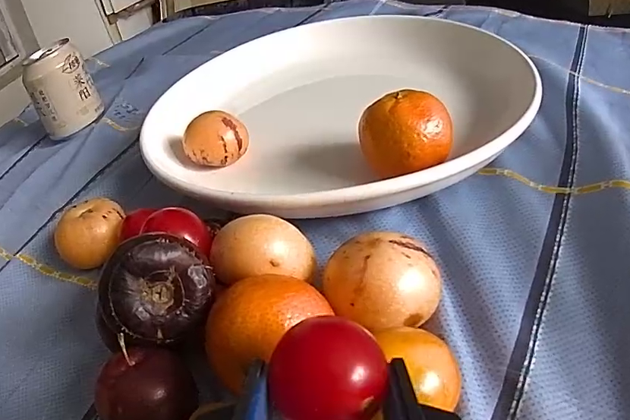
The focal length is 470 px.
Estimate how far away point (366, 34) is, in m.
0.364
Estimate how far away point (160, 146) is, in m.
0.276
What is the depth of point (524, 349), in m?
0.167
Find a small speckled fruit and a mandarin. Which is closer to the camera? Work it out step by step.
Small speckled fruit: pixel (215, 137), depth ~ 26.4 cm
Mandarin: pixel (404, 131), depth ~ 21.4 cm
Compare the depths: 21.4 < 26.4
Closer to the camera: mandarin
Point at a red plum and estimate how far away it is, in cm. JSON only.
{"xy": [328, 386], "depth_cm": 10.6}
